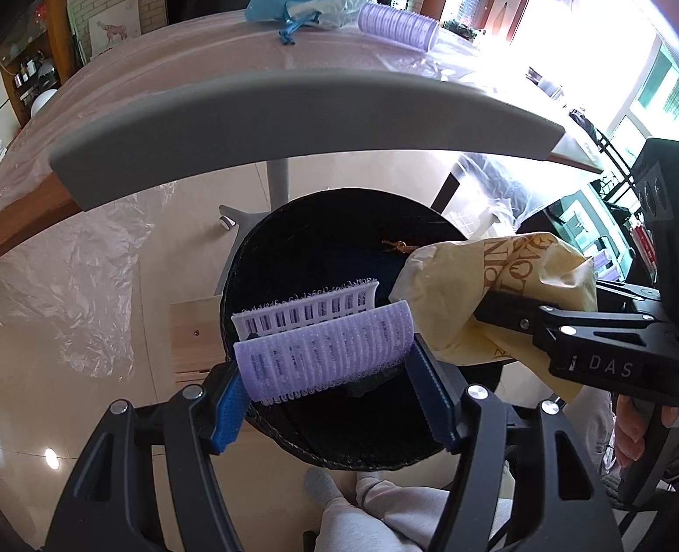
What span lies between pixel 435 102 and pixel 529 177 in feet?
1.456

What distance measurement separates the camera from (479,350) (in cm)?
13.3

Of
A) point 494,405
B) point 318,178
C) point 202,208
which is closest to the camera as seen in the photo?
point 494,405

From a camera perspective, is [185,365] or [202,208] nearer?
[185,365]

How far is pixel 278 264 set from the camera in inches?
9.14

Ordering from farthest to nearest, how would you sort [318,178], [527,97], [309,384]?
[318,178]
[527,97]
[309,384]

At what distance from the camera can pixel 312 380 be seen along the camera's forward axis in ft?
0.291

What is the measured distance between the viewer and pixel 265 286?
224 millimetres

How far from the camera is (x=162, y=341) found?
75.1 cm

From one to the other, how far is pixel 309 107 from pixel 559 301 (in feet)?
0.458

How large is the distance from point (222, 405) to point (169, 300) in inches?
36.91

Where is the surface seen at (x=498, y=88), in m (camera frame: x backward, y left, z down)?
(-0.165, -0.142, -0.166)

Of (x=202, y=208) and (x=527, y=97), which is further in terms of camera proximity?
(x=202, y=208)

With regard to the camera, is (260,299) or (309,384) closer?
(309,384)

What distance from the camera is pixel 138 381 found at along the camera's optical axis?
2.227ft

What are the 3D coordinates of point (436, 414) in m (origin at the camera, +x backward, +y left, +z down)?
(-0.074, -0.031, 0.044)

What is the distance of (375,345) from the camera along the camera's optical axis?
0.097m

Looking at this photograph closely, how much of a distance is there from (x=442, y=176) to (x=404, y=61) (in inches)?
52.16

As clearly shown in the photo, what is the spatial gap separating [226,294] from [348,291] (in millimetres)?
106

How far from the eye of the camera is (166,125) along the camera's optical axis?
0.230ft

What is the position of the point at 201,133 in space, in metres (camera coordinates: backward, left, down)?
(-0.079, 0.050, -0.052)

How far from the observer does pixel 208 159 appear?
91mm
